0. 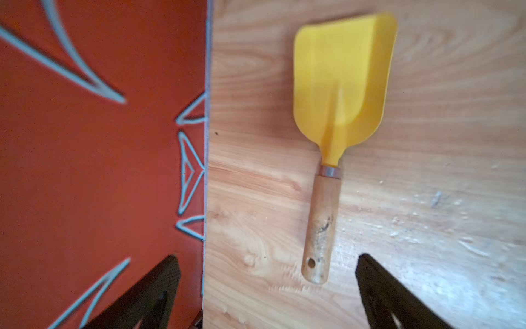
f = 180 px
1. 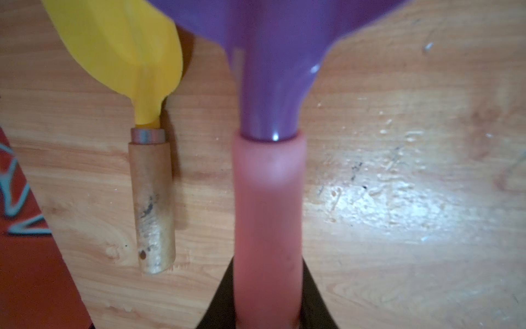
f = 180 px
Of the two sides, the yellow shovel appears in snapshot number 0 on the right.
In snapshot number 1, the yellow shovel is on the left.
